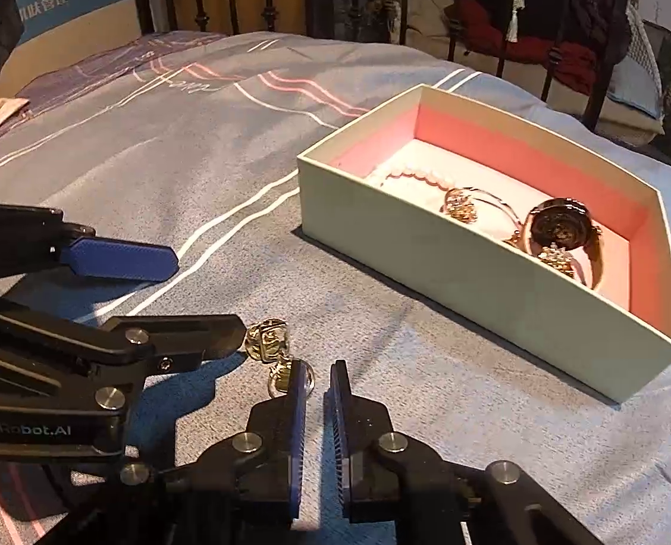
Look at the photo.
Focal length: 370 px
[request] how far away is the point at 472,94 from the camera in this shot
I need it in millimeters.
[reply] 339
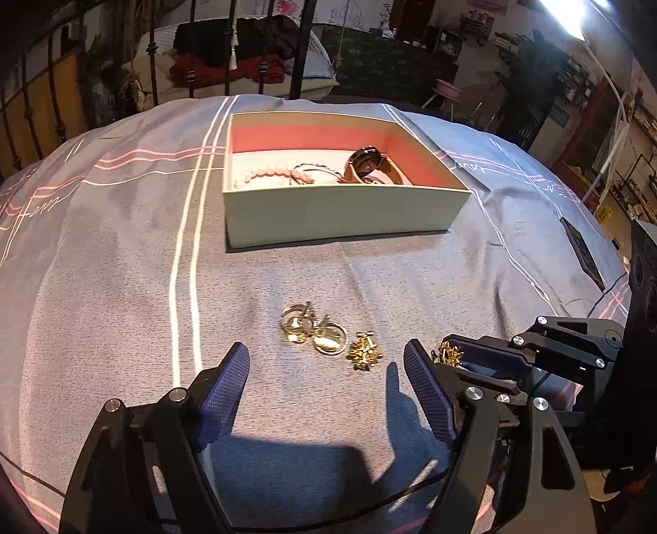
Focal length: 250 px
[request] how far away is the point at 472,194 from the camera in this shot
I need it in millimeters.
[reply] 258
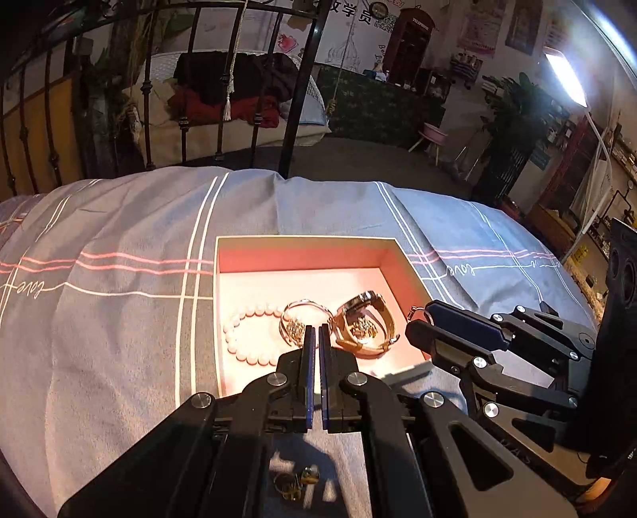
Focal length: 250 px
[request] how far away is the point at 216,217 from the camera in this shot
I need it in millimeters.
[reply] 289
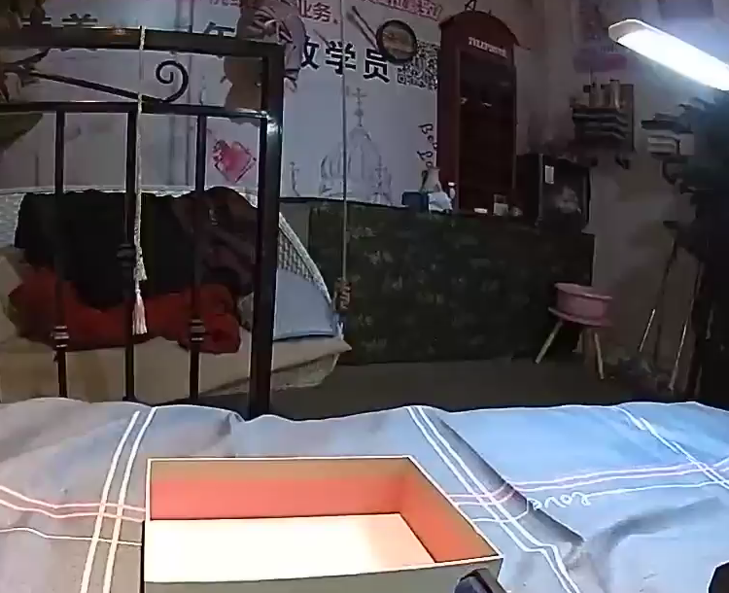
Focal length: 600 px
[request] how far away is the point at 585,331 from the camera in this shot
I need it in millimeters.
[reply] 3188
